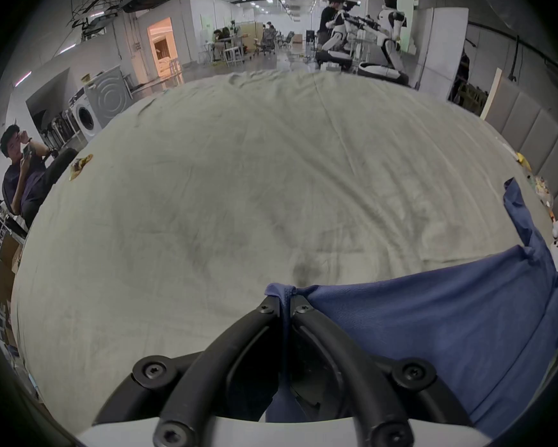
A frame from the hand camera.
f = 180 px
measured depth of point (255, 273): 14 cm
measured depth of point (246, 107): 32 cm
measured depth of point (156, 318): 12 cm
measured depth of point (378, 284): 11 cm
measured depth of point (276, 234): 16 cm
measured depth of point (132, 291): 13 cm
